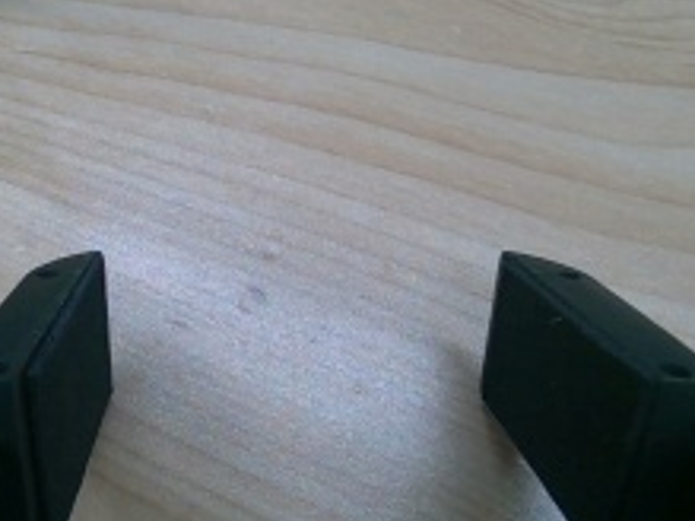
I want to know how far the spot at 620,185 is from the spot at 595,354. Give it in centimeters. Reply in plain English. The distance of the spot at 620,185 from the spot at 595,354 is about 7.0 cm.
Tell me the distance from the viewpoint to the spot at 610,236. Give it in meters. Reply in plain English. The camera is separated from the spot at 610,236 by 0.130 m.
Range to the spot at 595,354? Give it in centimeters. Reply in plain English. The depth of the spot at 595,354 is 7.4 cm.
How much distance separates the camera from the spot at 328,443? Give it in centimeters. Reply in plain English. The estimated depth of the spot at 328,443 from the camera is 10.4 cm.
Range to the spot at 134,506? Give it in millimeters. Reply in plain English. From the viewpoint of this photo, the spot at 134,506 is 95 mm away.
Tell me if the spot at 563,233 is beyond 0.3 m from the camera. nope
